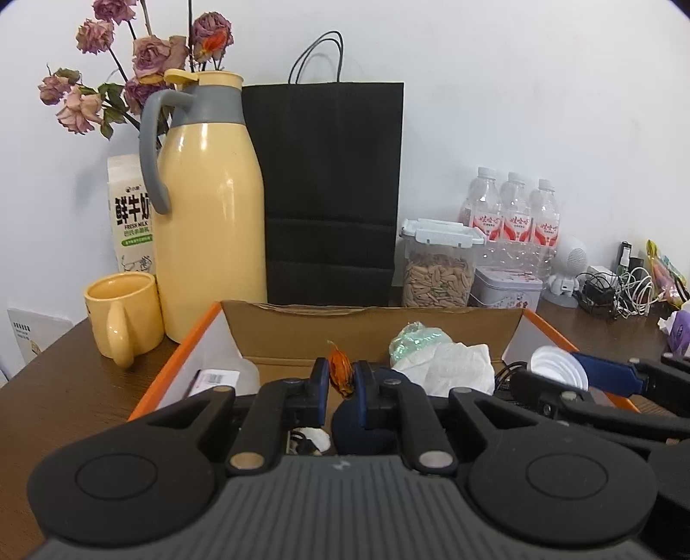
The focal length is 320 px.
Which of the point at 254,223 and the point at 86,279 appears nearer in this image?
the point at 254,223

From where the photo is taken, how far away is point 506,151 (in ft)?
1.62

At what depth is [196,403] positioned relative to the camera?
0.08 metres

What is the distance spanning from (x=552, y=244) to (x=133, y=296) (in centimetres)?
64.5

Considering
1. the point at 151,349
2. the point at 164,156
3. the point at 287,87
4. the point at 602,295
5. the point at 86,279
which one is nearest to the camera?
the point at 164,156

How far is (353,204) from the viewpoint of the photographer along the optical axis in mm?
432

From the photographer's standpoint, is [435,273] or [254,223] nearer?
[254,223]

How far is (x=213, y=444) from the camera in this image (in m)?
0.07

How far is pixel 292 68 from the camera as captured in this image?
1.493 ft

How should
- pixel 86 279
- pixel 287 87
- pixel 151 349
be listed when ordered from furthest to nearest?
1. pixel 86 279
2. pixel 287 87
3. pixel 151 349

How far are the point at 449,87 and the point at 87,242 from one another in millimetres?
829

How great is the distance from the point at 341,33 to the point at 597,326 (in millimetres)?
683

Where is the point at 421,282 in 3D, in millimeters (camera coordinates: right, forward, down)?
(112, 449, -8)

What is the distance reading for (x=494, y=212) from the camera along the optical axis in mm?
497

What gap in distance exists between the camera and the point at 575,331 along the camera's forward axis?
0.42 meters

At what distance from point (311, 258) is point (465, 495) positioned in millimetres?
427

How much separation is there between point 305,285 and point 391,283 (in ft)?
0.41

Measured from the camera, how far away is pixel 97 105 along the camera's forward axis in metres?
0.29

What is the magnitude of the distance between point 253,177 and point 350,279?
203 millimetres

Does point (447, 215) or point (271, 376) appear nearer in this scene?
point (271, 376)

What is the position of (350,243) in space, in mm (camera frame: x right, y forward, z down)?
(11, 450, -63)

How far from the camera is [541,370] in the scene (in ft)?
0.48

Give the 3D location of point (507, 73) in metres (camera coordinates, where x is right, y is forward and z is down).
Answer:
(0.304, 0.439, -0.397)
